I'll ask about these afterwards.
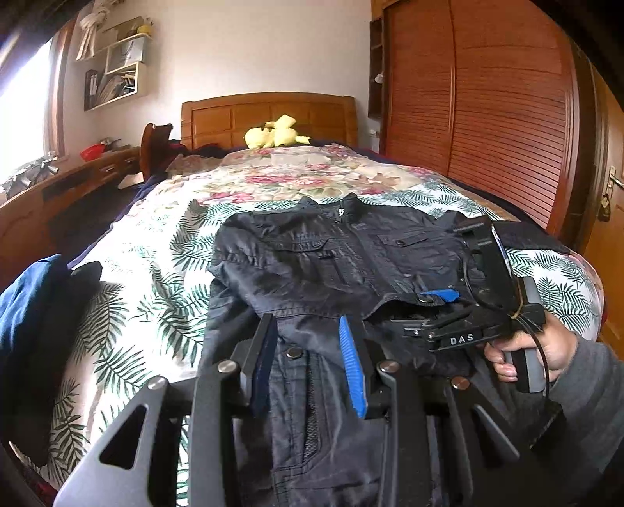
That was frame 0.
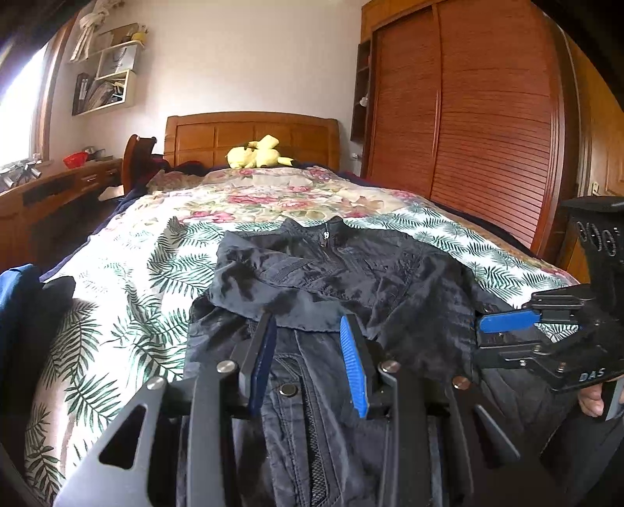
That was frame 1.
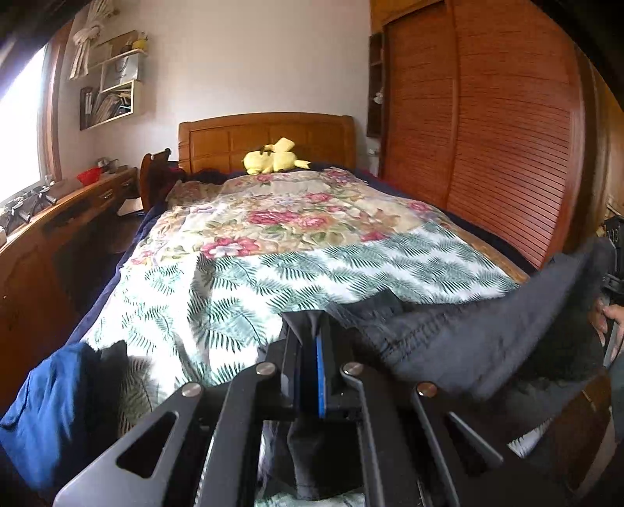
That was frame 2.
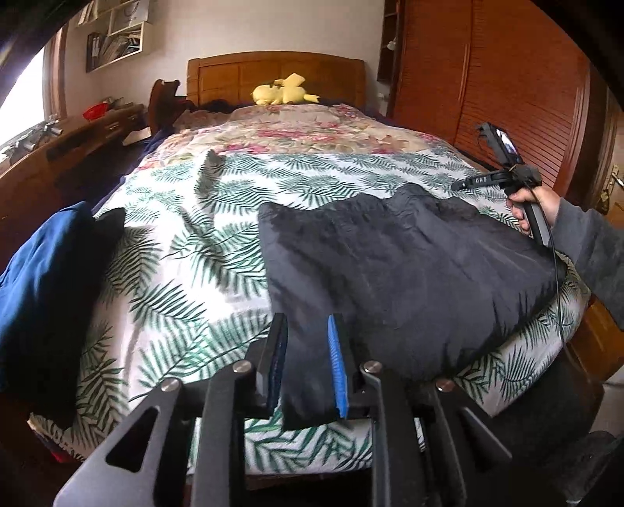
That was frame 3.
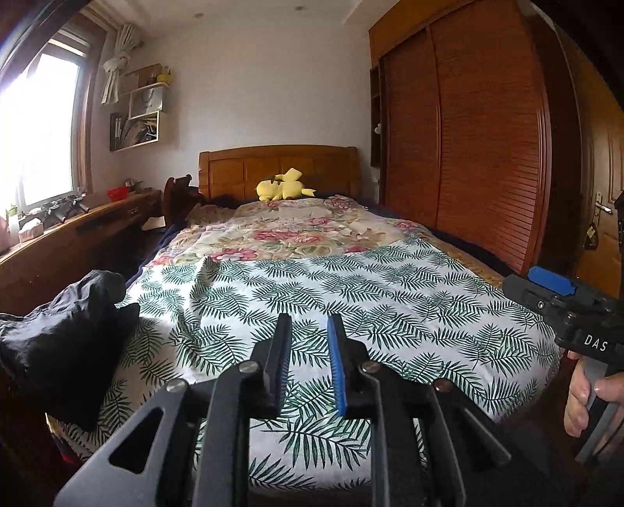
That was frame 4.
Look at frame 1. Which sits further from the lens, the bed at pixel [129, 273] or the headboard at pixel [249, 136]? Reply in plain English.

The farther one is the headboard.

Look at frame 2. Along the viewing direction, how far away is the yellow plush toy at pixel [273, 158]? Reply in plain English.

Close to 64.1 inches.

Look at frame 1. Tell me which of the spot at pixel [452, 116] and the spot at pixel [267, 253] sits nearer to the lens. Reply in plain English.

Looks like the spot at pixel [267, 253].

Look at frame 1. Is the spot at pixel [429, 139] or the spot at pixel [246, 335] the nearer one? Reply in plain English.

The spot at pixel [246, 335].

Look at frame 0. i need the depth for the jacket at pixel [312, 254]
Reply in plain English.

Roughly 17.6 inches from the viewpoint.

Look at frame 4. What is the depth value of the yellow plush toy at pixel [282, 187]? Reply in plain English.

Estimated at 74.4 inches.

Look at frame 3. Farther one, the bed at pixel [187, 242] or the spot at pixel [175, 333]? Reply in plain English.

The bed at pixel [187, 242] is farther.

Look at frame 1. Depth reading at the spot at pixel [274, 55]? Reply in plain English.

Roughly 58.7 inches from the viewpoint.

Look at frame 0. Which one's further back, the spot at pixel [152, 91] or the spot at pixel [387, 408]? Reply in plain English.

The spot at pixel [152, 91], by depth.

